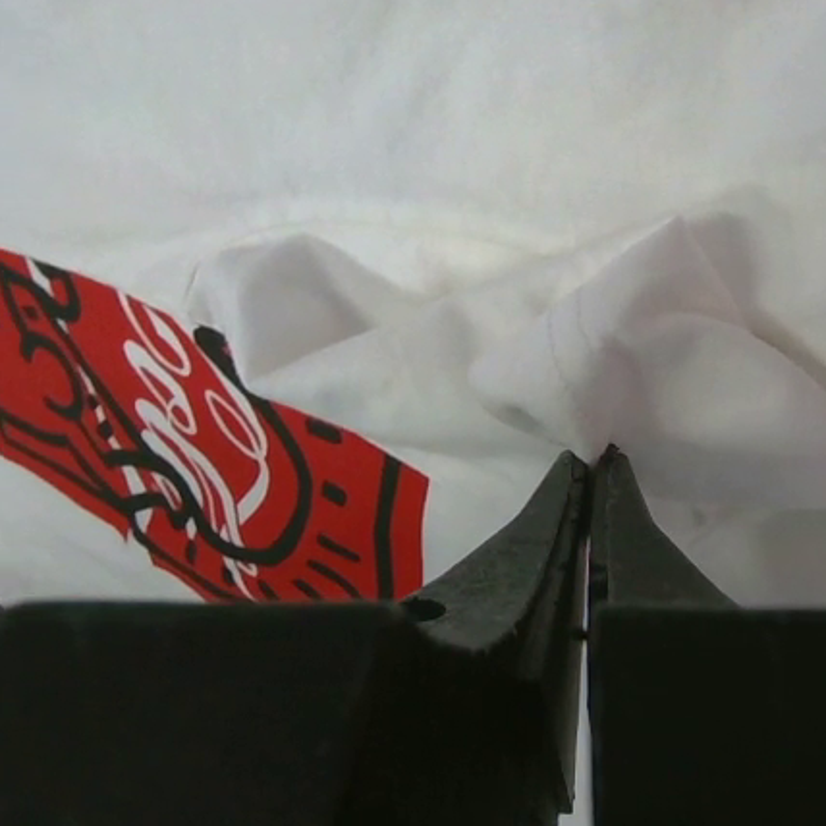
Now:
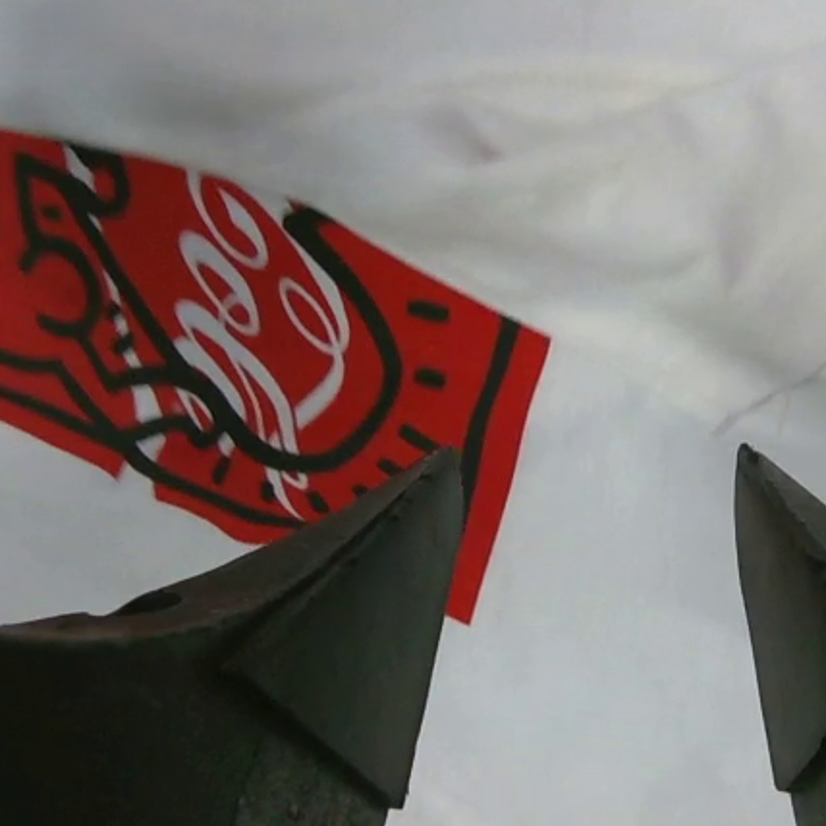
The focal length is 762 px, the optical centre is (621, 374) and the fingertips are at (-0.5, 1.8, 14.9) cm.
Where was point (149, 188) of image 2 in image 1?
[92, 299]
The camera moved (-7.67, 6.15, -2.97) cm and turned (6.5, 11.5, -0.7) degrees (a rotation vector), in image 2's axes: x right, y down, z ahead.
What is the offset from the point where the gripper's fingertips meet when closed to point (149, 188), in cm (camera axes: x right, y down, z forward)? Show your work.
Match in image 1: (92, 299)
Lens distortion: small
Corrected for the turn = (92, 299) rotated by (-6.5, -11.5, 0.7) degrees = (-170, 371)
Shift in x = -170 - 149 = -319 px
Pixels from centre = -170 - 621 = -791 px
Depth = (focal length · move right - pixels from centre · move ahead) / shift = (762 · (-7.67) - (-791) · (-2.97)) / (-319) = (-5844.54 - 2349.27) / (-319) = -8193.81 / (-319) = 25.7 cm
Right of the camera ≈ -16.1 cm
Down from the camera ≈ -6.4 cm
From the fingertips = (right, down, depth) - fingertips = (-16.1, -6.4, 25.7) - (-0.5, 1.8, 14.9) = (-15.6, -8.2, 10.8) cm
Would closing now pinch that exact spot? no
